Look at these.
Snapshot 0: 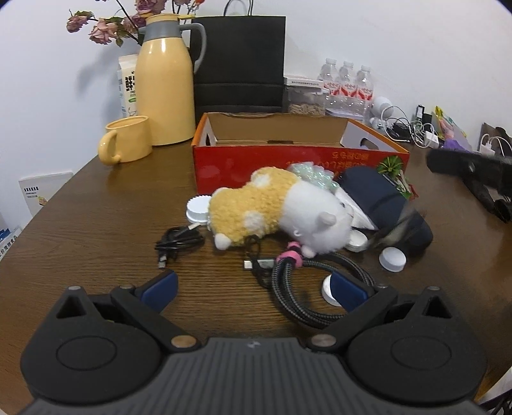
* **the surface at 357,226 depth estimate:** 239 mm
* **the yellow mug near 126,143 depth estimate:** 403 mm
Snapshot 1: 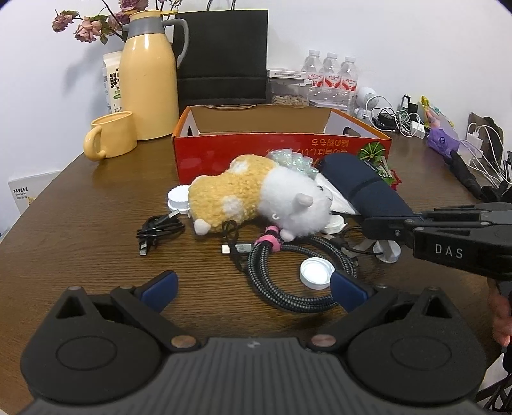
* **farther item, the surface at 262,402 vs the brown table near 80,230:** the brown table near 80,230
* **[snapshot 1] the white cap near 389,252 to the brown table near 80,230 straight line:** 345 mm
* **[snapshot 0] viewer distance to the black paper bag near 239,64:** 538 mm
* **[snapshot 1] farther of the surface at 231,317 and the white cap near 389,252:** the white cap near 389,252
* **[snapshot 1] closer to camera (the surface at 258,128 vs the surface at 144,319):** the surface at 144,319
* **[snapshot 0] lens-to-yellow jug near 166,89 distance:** 432 mm
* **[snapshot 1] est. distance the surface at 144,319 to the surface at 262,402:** 49 mm
